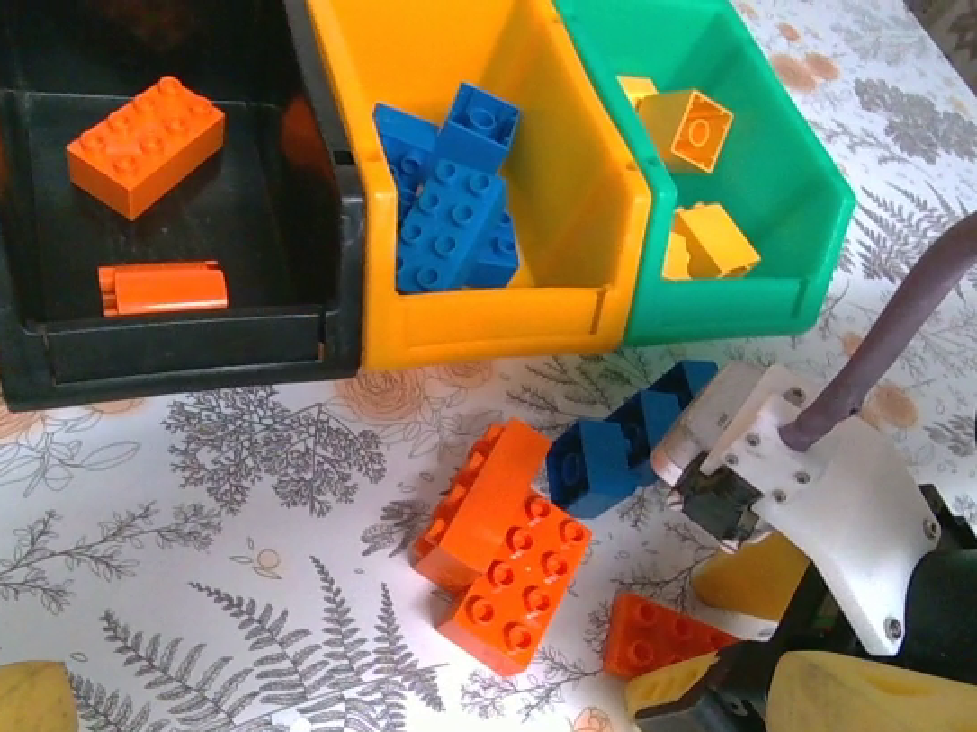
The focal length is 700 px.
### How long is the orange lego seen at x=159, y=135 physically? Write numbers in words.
Six centimetres

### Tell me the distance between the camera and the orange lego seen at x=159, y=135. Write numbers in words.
Twenty-nine centimetres

